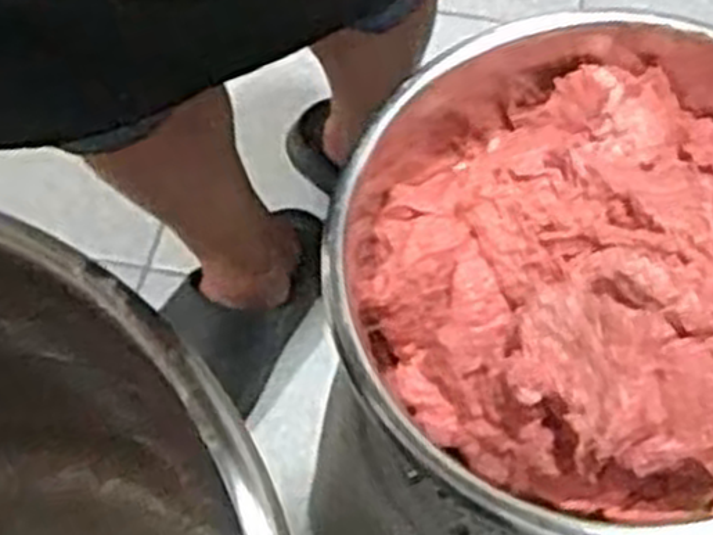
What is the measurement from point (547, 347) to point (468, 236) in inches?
2.81

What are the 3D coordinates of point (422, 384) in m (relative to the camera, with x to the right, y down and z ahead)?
(0.033, 0.057, 0.532)

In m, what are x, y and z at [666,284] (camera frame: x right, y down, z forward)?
(0.134, 0.008, 0.452)

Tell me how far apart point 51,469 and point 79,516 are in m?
0.039

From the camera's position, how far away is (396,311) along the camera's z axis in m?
0.524

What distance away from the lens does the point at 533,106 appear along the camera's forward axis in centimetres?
57.0

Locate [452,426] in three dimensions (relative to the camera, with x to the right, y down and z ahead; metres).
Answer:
(0.047, 0.077, 0.524)

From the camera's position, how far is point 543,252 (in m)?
0.492

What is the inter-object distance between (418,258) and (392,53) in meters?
0.435

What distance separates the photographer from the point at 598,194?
1.680ft

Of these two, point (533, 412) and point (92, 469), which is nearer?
point (533, 412)

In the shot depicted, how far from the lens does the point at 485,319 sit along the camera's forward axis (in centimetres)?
51.1

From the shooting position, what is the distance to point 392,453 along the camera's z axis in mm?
556

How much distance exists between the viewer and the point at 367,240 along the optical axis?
53.2 centimetres

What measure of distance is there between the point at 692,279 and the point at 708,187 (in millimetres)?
80

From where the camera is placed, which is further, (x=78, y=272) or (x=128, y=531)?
(x=128, y=531)

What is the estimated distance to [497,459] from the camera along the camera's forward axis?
1.669ft

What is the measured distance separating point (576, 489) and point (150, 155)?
1.689 feet

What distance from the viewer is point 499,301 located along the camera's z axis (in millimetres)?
509

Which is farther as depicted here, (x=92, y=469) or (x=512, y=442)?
(x=92, y=469)

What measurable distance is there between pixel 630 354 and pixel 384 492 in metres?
0.163
